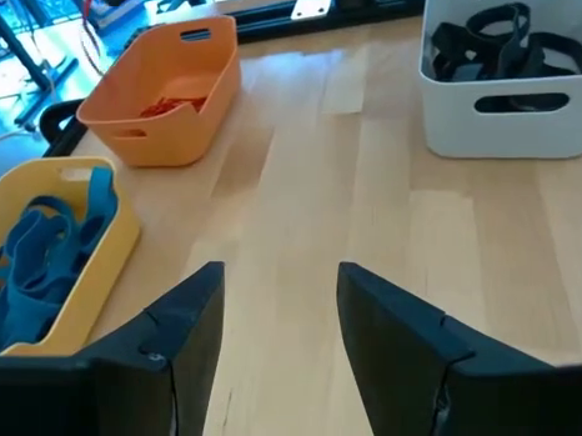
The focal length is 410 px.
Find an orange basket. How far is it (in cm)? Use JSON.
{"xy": [179, 61], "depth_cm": 56.4}
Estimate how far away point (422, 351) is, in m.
0.064
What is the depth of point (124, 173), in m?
0.486
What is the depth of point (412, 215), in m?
0.328
